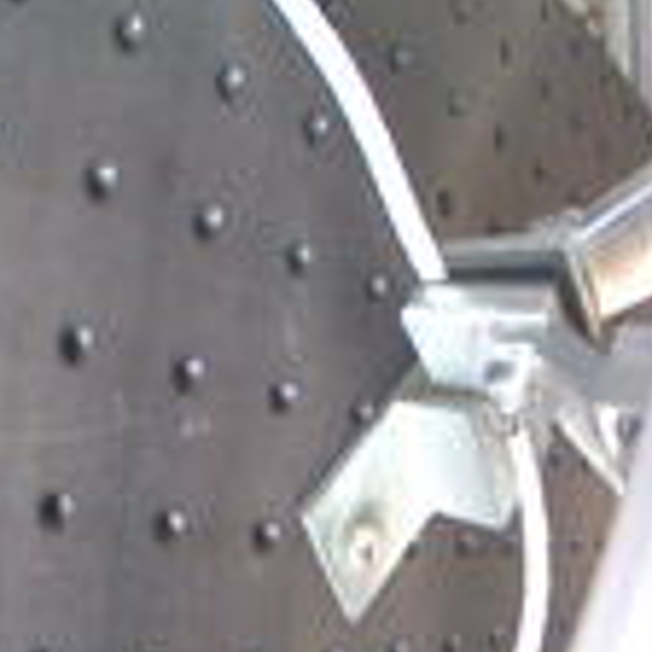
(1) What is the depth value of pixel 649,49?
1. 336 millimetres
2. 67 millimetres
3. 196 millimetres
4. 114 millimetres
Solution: 1
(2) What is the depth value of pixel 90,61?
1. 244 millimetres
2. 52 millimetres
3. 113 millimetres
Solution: 3
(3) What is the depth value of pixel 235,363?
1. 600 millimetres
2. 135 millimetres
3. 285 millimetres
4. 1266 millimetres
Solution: 2
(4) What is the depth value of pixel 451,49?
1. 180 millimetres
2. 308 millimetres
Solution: 1
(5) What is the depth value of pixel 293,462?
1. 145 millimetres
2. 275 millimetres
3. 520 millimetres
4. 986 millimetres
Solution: 1
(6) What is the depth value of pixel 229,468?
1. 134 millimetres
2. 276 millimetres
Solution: 1
